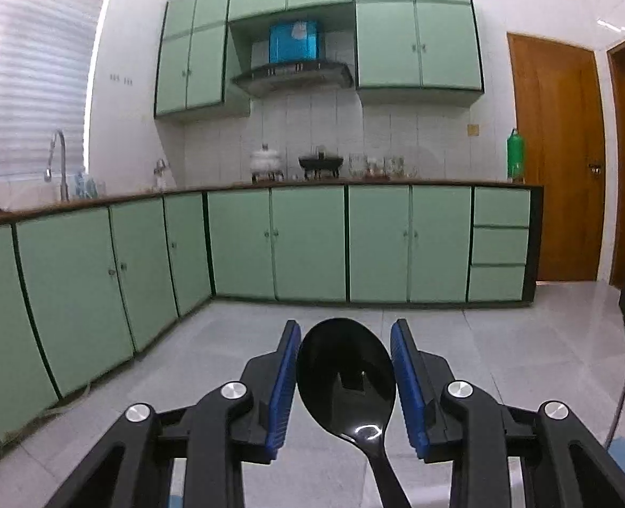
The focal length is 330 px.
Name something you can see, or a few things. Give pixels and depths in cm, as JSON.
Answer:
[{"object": "black plastic spoon", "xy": [345, 377], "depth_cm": 11.6}]

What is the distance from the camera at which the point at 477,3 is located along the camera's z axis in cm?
173.7

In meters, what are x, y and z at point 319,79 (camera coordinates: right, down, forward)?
(0.023, -1.166, 1.971)

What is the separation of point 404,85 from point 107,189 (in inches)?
76.63

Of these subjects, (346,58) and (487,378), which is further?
(346,58)

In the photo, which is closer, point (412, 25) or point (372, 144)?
point (412, 25)

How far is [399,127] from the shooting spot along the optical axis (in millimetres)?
2147

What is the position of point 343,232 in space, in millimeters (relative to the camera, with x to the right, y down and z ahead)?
(177, -121, 1884)

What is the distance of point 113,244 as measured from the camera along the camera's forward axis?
49.32 inches

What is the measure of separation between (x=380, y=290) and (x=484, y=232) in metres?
0.708

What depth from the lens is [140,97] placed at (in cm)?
194.0

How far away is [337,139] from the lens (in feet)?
7.451

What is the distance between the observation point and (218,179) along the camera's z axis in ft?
8.379

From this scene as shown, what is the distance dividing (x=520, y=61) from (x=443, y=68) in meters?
0.891

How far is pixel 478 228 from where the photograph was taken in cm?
168.3

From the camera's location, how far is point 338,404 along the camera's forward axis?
0.111 meters

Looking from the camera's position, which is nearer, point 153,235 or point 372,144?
point 153,235

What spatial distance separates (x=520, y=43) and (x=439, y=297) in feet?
6.765
